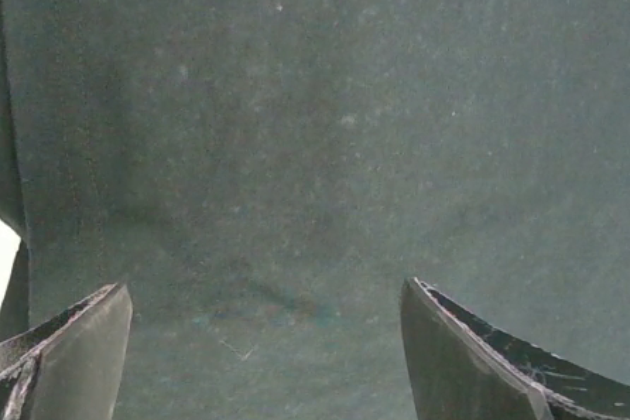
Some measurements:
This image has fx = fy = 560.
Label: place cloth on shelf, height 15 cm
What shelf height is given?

The given shelf height is 15 cm.

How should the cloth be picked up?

Pinch a fold or edge gently.

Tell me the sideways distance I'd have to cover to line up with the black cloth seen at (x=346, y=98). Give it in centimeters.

right 3.2 centimeters

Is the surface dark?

Yes, the surface is dark.

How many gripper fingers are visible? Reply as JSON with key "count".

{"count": 2}

